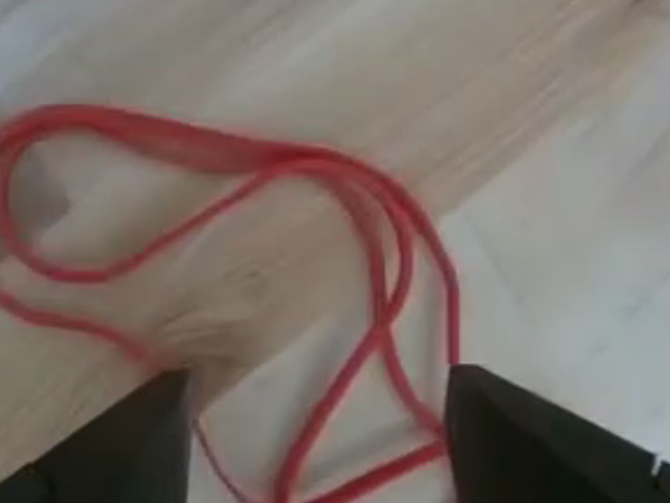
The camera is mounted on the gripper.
the depth at the point at (156, 464) (inches)?
~3.0 inches
How far is the point at (427, 427) from where the picture was taken (inches)?
~6.0 inches
Say whether the point at (599, 499) is located less than 1 inch from the camera that shot this.
no
Taking depth into account, what's the distance between the point at (63, 337) and the point at (232, 351) (inches)?
~1.2 inches
Which is closest to the camera between the point at (63, 337) and the point at (457, 316)?
the point at (63, 337)
Depth reading at the point at (469, 128) (inches)?
~6.0 inches
the depth at the point at (232, 351) (inches)?
~5.4 inches
